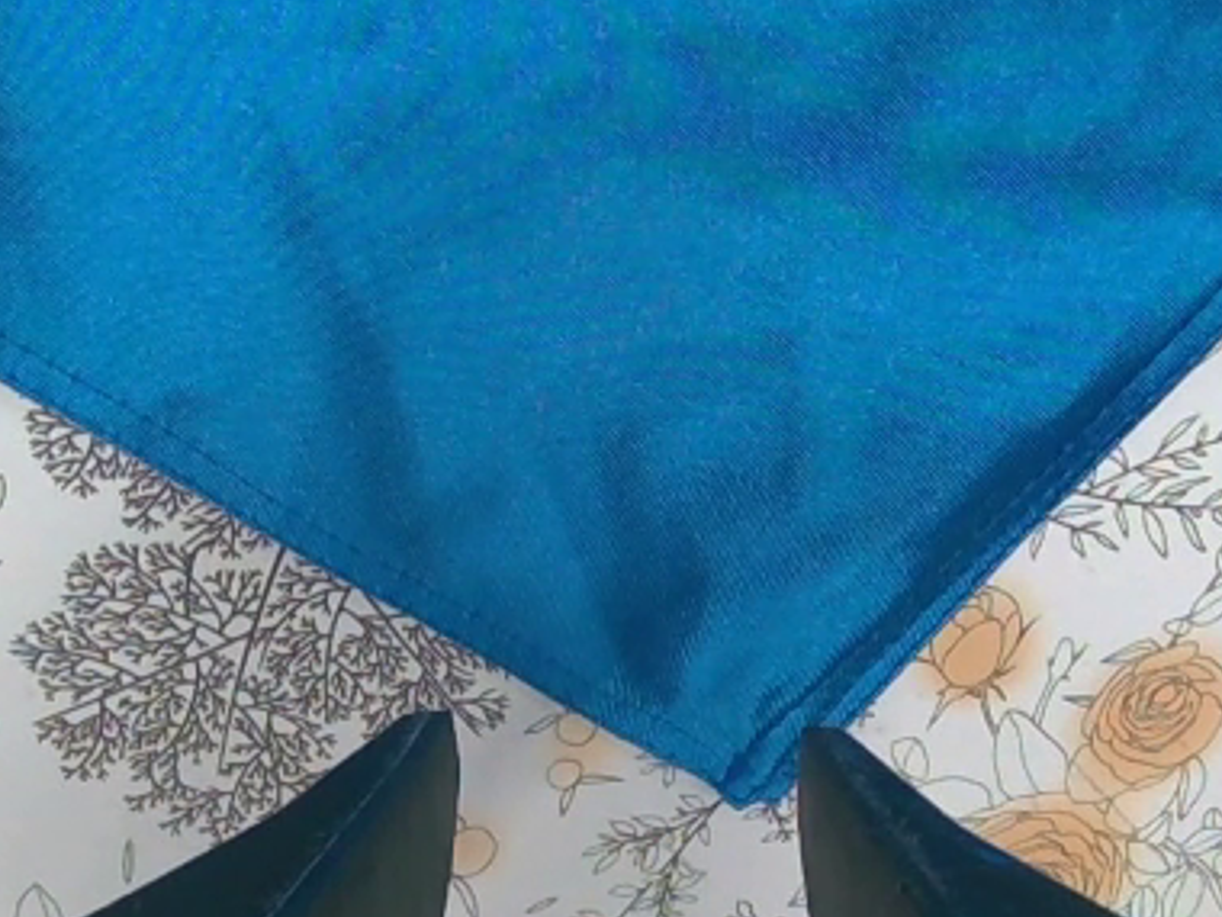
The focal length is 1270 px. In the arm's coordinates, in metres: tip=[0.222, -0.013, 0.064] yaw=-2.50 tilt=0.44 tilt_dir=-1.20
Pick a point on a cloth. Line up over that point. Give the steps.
Cloth: at (641, 233)
Spot straight below the gripper: (587, 578)
Offset right in the image ≈ 0.008 m
Offset up in the image ≈ 0.051 m
Image right, in the arm's axes = (cos(yaw), sin(yaw)) = (cos(-2.50), sin(-2.50)) = (-0.801, -0.598)
Image up, in the arm's axes = (-sin(yaw), cos(yaw)) = (0.598, -0.801)
Move = offset right · image right + offset up · image up = 0.008 · (-0.801, -0.598) + 0.051 · (0.598, -0.801) = (0.024, -0.046) m
Target = tip + move = (0.222, -0.013) + (0.024, -0.046) = (0.246, -0.059) m
Length of the move = √(0.024² + (-0.046)²) = 0.052 m
Lined up already (within 0.02 m)? 0.052 ≥ 0.02, so no
